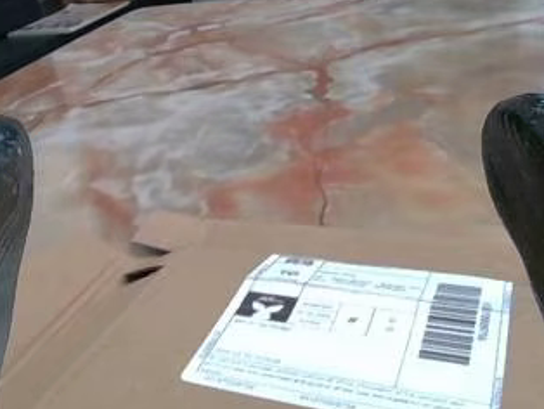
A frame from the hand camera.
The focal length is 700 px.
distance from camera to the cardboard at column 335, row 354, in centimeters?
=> 24.5 cm
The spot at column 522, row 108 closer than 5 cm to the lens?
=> No
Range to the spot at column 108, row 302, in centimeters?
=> 29.9 cm
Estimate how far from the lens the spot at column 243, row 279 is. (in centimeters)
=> 29.3 cm
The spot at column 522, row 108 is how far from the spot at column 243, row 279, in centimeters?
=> 20.8 cm
